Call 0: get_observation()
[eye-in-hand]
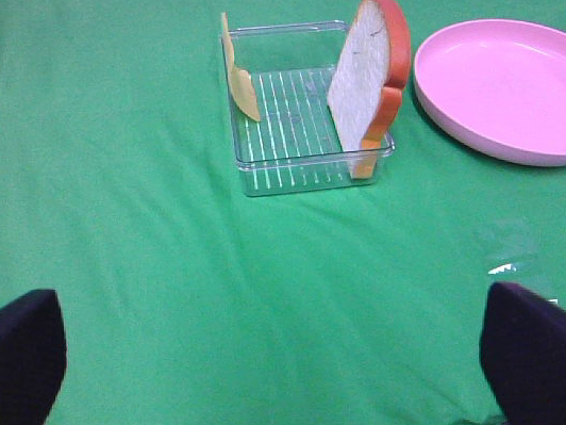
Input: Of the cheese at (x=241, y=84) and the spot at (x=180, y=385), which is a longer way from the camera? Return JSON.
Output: {"result": "cheese at (x=241, y=84)"}
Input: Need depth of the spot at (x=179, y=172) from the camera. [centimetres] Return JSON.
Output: {"result_cm": 47.9}
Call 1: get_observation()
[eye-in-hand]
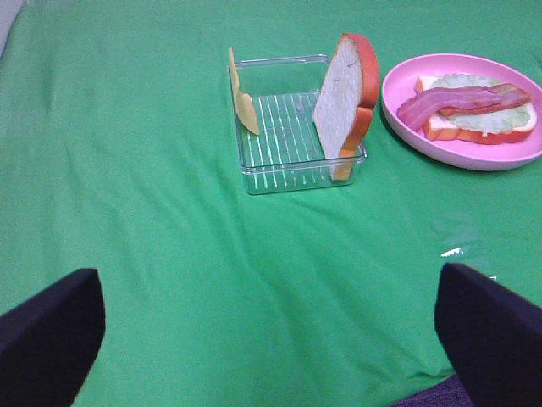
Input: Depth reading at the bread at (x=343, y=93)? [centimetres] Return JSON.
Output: {"result_cm": 44.1}
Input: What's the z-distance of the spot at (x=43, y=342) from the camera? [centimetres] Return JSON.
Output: {"result_cm": 9.1}
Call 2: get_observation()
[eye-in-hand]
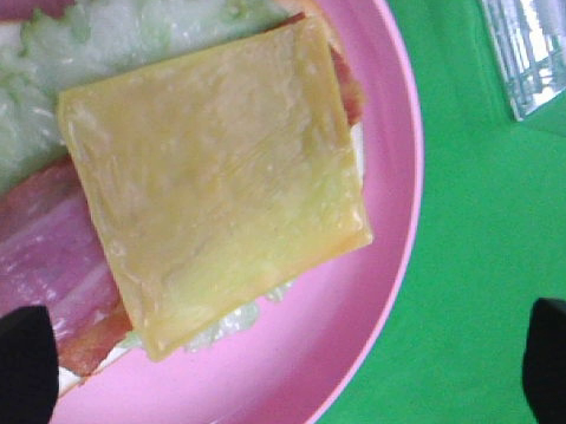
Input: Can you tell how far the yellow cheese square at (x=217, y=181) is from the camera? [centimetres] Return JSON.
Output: {"result_cm": 19.3}
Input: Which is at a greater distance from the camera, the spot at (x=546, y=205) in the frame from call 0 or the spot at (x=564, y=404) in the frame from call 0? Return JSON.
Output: {"result": "spot at (x=546, y=205) in the frame from call 0"}
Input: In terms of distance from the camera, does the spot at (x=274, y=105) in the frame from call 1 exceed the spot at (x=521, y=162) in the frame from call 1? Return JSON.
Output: {"result": true}
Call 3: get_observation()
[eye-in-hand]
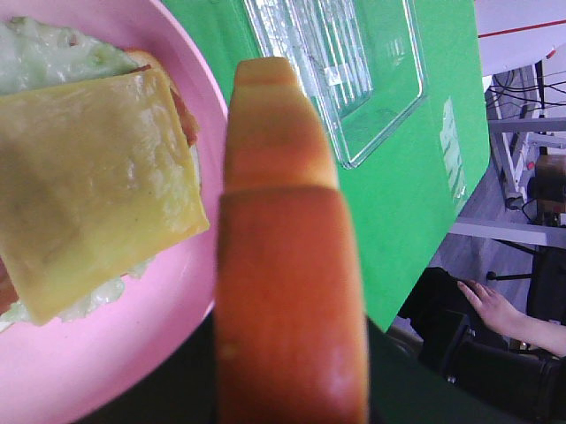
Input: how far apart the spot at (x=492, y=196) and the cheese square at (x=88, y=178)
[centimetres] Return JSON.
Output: {"result_cm": 314.0}
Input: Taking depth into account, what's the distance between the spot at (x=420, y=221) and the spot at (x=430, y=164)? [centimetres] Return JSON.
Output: {"result_cm": 6.4}
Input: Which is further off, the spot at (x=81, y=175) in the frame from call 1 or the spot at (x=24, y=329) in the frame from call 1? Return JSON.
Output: {"result": "spot at (x=81, y=175) in the frame from call 1"}
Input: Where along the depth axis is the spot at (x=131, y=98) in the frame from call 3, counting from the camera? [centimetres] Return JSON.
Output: {"result_cm": 18.9}
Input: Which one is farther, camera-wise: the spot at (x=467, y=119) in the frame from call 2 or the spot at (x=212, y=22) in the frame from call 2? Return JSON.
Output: {"result": "spot at (x=467, y=119) in the frame from call 2"}
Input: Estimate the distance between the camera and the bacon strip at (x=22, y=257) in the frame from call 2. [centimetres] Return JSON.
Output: {"result_cm": 17.6}
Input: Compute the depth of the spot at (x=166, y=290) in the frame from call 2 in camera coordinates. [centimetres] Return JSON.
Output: {"result_cm": 19.2}
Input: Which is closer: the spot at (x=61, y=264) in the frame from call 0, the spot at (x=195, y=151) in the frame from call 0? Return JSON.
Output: {"result": "spot at (x=61, y=264) in the frame from call 0"}
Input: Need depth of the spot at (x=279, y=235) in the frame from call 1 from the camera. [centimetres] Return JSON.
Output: {"result_cm": 42.9}
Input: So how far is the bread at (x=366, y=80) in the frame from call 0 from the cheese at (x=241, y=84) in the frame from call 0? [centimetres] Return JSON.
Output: {"result_cm": 14.4}
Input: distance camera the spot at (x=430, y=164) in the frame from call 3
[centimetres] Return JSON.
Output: {"result_cm": 49.0}
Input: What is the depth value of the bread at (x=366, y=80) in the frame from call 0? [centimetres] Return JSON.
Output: {"result_cm": 43.5}
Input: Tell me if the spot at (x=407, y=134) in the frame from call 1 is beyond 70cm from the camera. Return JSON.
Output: {"result": false}
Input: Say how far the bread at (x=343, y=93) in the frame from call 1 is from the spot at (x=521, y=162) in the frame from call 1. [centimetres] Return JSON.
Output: {"result_cm": 21.1}
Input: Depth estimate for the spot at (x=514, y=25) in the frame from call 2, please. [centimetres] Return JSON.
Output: {"result_cm": 28.4}
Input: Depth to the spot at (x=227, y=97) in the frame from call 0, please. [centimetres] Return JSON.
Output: {"result_cm": 49.2}
